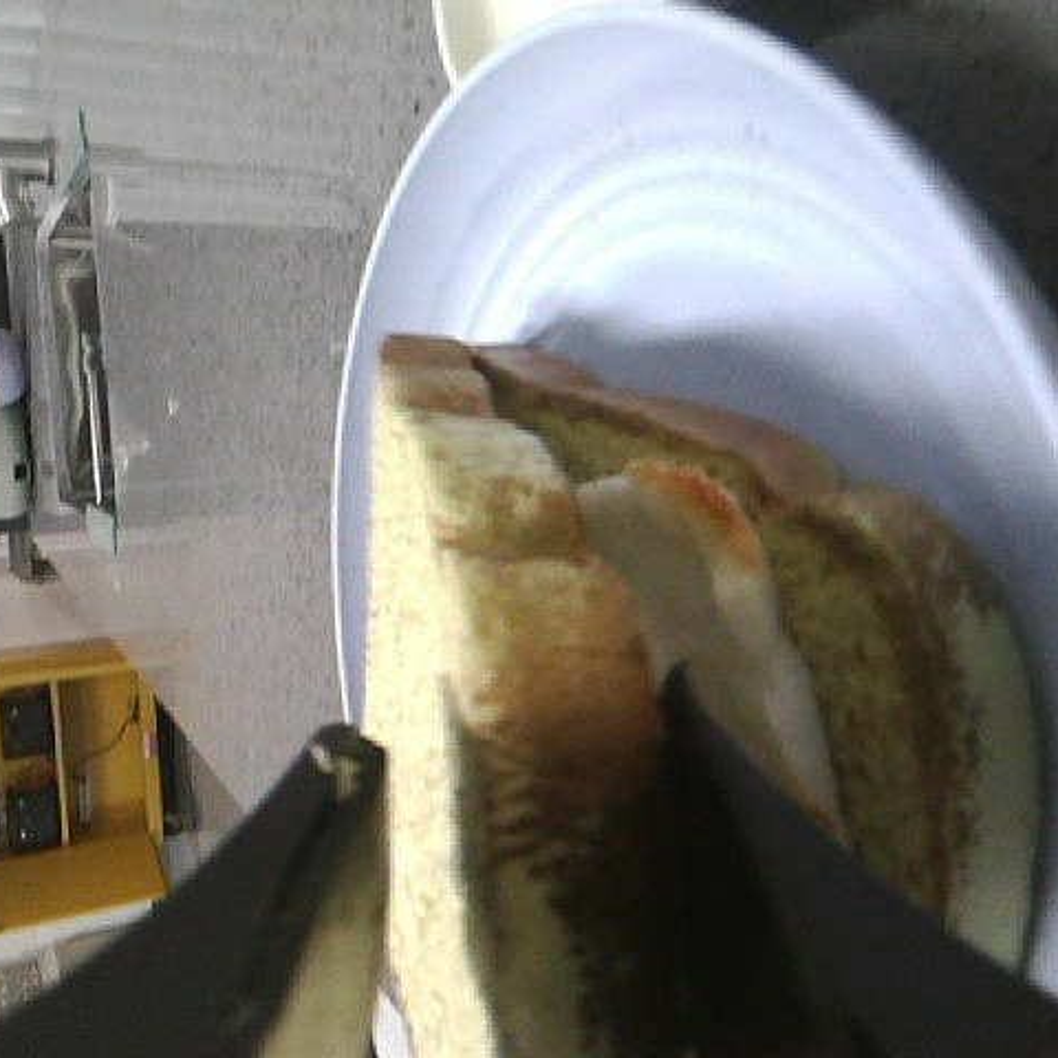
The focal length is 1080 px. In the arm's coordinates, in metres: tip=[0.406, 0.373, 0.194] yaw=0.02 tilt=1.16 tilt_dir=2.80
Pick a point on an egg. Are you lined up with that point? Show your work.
Egg: pixel (686, 554)
Where the gripper would land if it went straight down: (518, 801)
Gap right in the picture ≈ -0.007 m (measured parallel to the ground, though from here the point appears right of the landing spot)
Gap up in the picture ≈ 0.025 m
Picture right, in the arm's axes = (cos(yaw), sin(yaw)) = (cos(0.02), sin(0.02)) = (1.000, 0.020)
Picture up, in the arm's axes = (-sin(yaw), cos(yaw)) = (-0.020, 1.000)
Move = gap right × picture right + gap up × picture up = -0.007 × (1.000, 0.020) + 0.025 × (-0.020, 1.000) = (-0.007, 0.025) m
New position = tip + move = (0.406, 0.373) + (-0.007, 0.025) = (0.399, 0.398) m
Length of the move = √((-0.007)² + 0.025²) = 0.026 m
Lined up (within 0.02 m)? 0.026 ≥ 0.02, so no
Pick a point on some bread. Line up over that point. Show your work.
Bread: pixel (457, 664)
Where the gripper would land if it went straight down: (518, 801)
Gap right in the picture ≈ 0.006 m (measured parallel to the ground, though from here the point appears left of the landing spot)
Gap up in the picture ≈ 0.017 m
Picture right, in the arm's axes = (cos(yaw), sin(yaw)) = (cos(0.02), sin(0.02)) = (1.000, 0.020)
Picture up, in the arm's axes = (-sin(yaw), cos(yaw)) = (-0.020, 1.000)
Move = gap right × picture right + gap up × picture up = 0.006 × (1.000, 0.020) + 0.017 × (-0.020, 1.000) = (0.006, 0.017) m
New position = tip + move = (0.406, 0.373) + (0.006, 0.017) = (0.412, 0.390) m
Length of the move = √(0.006² + 0.017²) = 0.018 m
Lined up before moving (within 0.02 m)? 0.018 < 0.02, so yes
